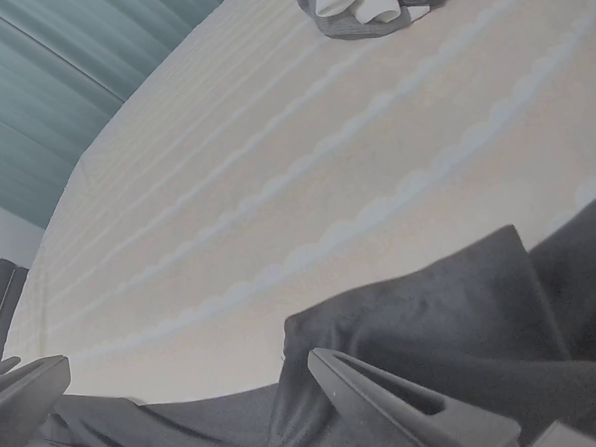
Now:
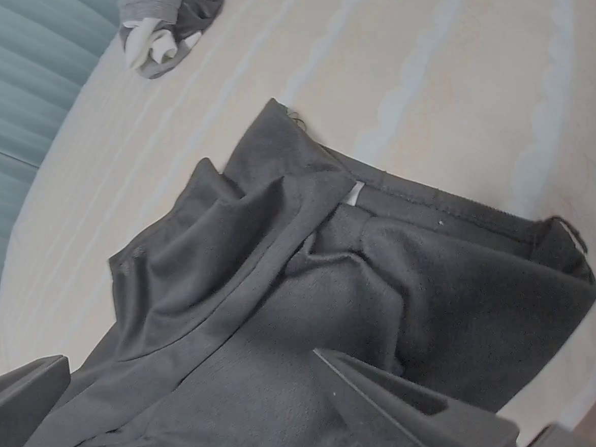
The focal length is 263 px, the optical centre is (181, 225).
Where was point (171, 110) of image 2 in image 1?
[391, 95]
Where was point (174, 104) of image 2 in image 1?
[395, 89]
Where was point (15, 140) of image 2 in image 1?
[106, 67]
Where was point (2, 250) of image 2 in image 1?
[64, 174]
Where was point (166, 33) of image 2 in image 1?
out of view
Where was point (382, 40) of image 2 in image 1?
out of view
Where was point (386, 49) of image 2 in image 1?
out of view
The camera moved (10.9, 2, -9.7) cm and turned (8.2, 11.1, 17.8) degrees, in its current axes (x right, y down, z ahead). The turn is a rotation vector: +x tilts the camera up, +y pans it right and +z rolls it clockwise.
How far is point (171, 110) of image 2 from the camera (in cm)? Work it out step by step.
Match in image 1: (391, 95)
Lens distortion: too large to triangulate
Depth: about 30.4 cm
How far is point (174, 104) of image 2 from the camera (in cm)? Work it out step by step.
Match in image 1: (395, 89)
Lens distortion: too large to triangulate
Depth: about 30.5 cm
